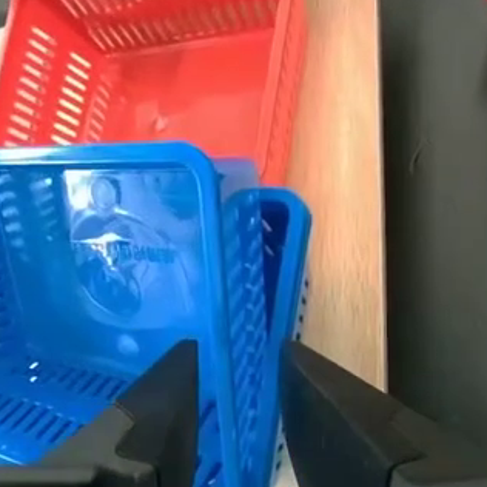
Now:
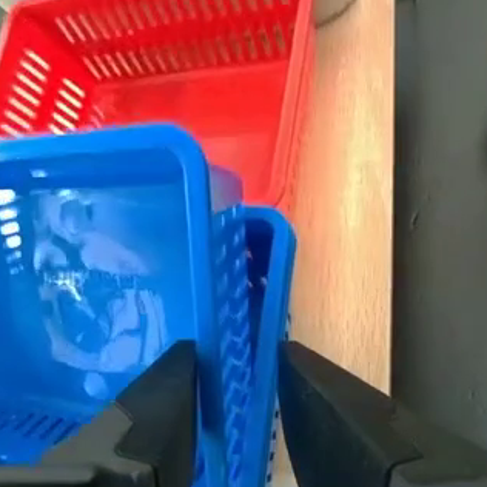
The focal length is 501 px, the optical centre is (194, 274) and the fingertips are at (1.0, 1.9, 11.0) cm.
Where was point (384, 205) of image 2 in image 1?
[373, 152]
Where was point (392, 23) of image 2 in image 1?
out of view
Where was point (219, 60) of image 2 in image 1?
[215, 29]
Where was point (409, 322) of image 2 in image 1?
[410, 250]
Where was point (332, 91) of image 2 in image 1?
[320, 45]
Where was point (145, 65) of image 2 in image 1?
[147, 36]
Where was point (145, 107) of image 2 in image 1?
[149, 75]
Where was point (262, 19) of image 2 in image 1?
out of view
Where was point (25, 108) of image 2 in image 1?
[35, 85]
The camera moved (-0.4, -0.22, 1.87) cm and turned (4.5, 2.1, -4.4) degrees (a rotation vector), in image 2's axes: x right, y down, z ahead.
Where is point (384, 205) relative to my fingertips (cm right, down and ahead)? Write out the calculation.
Match in image 1: (373, 152)
Lens distortion: small
With the camera's turn undone = (373, 152) rotated by (-4.5, -2.1, 4.4) degrees = (357, 207)
Disparity in x = 357 − 384 = -27 px
Pixels from centre = 357 − 194 = 163 px
Depth = (focal length × move right − pixels from centre × move ahead) / disparity = (501 × (-0.4) − 163 × 1.87) / (-27) = (-200.4 − 304.81) / (-27) = -505.21 / (-27) = 18.7 cm
Right of the camera = (x − centre x) × depth / focal length = (384 − 194) × 18.7 / 501 = 7.1 cm
Down from the camera = (y − centre y) × depth / focal length = (205 − 274) × 18.7 / 501 = -2.6 cm
From the fingertips = (right, down, depth) − fingertips = (7.1, -2.6, 18.7) − (1.0, 1.9, 11.0) = (6.1, -4.5, 7.7) cm
Would closing now pinch that exact spot? no
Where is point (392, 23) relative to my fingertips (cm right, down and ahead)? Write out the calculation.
Match in image 1: out of view, so can't triangulate
Estimated depth ≈ 21.7 cm
Right of the camera ≈ 8.7 cm
Down from the camera ≈ -11.0 cm
From the fingertips = (right, down, depth) − fingertips = (8.7, -11.0, 21.7) − (1.0, 1.9, 11.0) = (7.7, -12.9, 10.7) cm
Would closing now pinch that exact spot? no
